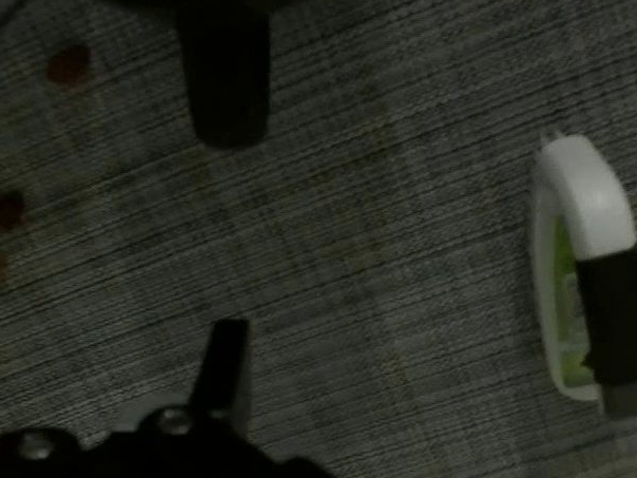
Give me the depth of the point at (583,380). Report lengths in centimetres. 30.1 centimetres
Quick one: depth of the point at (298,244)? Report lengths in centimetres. 31.6 centimetres
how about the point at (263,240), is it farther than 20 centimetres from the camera yep
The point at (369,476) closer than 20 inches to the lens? yep
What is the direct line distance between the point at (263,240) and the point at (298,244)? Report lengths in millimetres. 15 millimetres
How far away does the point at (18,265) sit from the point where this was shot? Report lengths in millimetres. 322 millimetres
